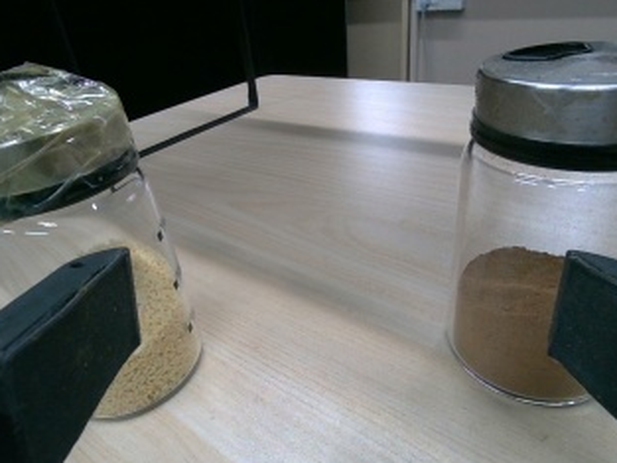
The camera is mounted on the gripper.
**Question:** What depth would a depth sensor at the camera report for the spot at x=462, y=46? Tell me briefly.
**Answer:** Looks like 157.7 centimeters.

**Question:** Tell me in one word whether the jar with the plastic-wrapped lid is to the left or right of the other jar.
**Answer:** Left

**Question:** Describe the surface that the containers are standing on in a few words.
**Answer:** A light wood-grain tabletop

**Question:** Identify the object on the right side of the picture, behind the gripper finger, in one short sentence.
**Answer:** It is a clear glass jar with a silver-coloured lid, partly filled with brown powder.

